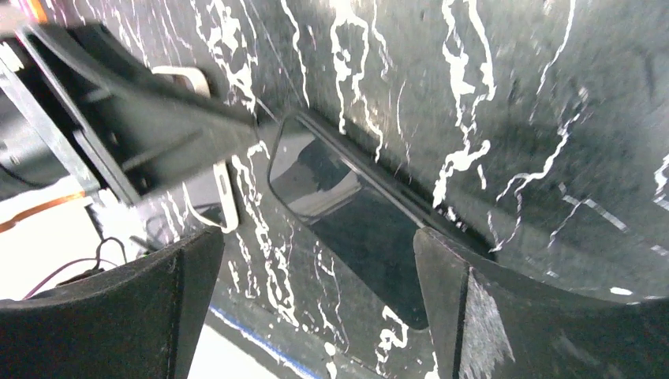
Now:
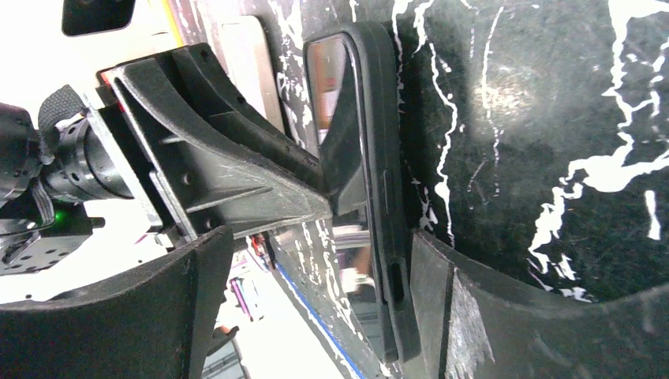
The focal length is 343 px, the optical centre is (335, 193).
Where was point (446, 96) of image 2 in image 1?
[375, 127]
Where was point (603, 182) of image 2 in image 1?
[461, 165]
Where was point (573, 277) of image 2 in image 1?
[454, 218]
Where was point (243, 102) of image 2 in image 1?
moved
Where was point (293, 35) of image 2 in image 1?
[242, 86]
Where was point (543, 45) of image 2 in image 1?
[426, 101]
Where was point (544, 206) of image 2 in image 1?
[436, 182]
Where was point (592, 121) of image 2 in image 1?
[452, 136]
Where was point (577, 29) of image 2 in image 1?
[440, 95]
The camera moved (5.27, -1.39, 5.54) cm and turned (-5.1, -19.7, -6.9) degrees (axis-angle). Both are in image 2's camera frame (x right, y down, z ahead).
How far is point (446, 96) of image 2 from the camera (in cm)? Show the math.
Match in image 1: (375, 127)
Lens distortion: small
With the camera's turn undone = (375, 127) rotated by (5.1, 19.7, 6.9) degrees = (518, 99)
Parallax in x = 518 - 446 = 72 px
Pixels from centre = 518 - 335 = 183 px
Depth = (focal length × move right - pixels from centre × move ahead) / parallax = (343 × 5.27 - 183 × 5.54) / 72 = (1807.61 - 1013.82) / 72 = 793.79 / 72 = 11.0 cm
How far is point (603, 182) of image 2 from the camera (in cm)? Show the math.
Match in image 1: (461, 165)
Lens distortion: small
With the camera's turn undone = (461, 165) rotated by (5.1, 19.7, 6.9) degrees = (629, 151)
Parallax in y = 151 - 182 = -31 px
Pixels from centre = 151 - 193 = -42 px
Depth = (focal length × move down - pixels from centre × move ahead) / parallax = (343 × (-1.39) - (-42) × 5.54) / (-31) = (-476.77 - (-232.68)) / (-31) = -244.09 / (-31) = 7.9 cm
